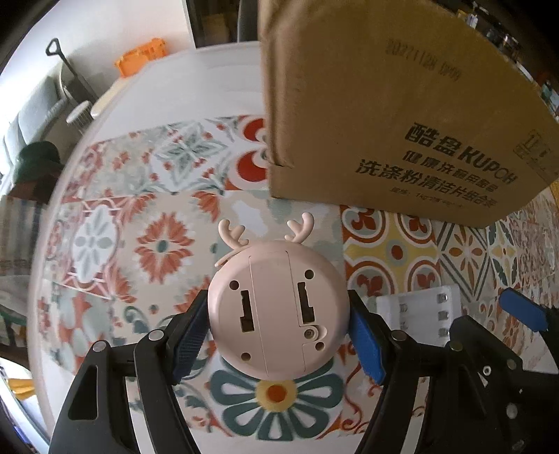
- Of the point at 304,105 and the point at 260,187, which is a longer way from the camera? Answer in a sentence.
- Looking at the point at 304,105 and the point at 260,187, the one further back is the point at 260,187.
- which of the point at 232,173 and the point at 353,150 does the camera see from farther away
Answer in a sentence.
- Depth comparison of the point at 232,173 and the point at 353,150: the farther is the point at 232,173.
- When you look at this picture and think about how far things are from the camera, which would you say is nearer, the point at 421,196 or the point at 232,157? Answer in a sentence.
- Comparing the point at 421,196 and the point at 232,157, the smaller distance from the camera belongs to the point at 421,196.
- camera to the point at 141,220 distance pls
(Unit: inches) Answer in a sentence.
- The distance from the camera to the point at 141,220 is 6.3 inches.
